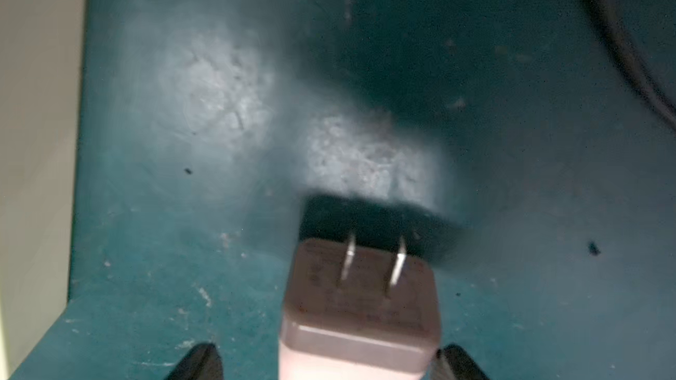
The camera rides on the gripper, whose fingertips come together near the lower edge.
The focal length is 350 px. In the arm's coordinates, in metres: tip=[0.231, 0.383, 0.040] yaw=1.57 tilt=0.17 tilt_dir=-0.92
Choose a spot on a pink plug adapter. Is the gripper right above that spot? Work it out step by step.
Pink plug adapter: at (356, 326)
Going straight down, the gripper lands at: (322, 366)
Offset right in the picture ≈ 0.008 m
Offset up in the picture ≈ 0.016 m
Picture right, in the arm's axes = (cos(yaw), sin(yaw)) = (cos(1.57), sin(1.57)) = (0.001, 1.000)
Picture up, in the arm's axes = (-sin(yaw), cos(yaw)) = (-1.000, 0.001)
Move = offset right * picture right + offset up * picture up = 0.008 * (0.001, 1.000) + 0.016 * (-1.000, 0.001) = (-0.016, 0.008) m
Goal = tip + move = (0.231, 0.383) + (-0.016, 0.008) = (0.215, 0.391) m
Length of the move = sqrt((-0.016)^2 + 0.008^2) = 0.018 m
Lined up (within 0.02 m)? 0.018 < 0.02, so yes
